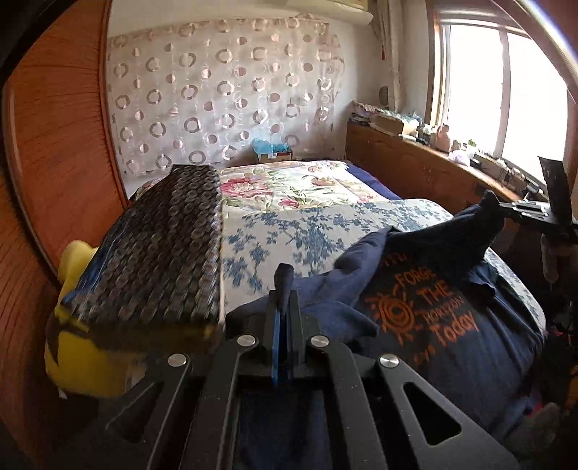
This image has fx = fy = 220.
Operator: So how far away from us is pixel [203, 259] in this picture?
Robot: Estimated at 22 cm.
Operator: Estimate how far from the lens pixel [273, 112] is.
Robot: Its depth is about 183 cm.
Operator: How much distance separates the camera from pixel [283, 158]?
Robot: 187 cm or so.
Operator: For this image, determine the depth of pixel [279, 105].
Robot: About 180 cm from the camera.
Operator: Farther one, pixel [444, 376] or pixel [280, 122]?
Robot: My answer is pixel [280, 122].
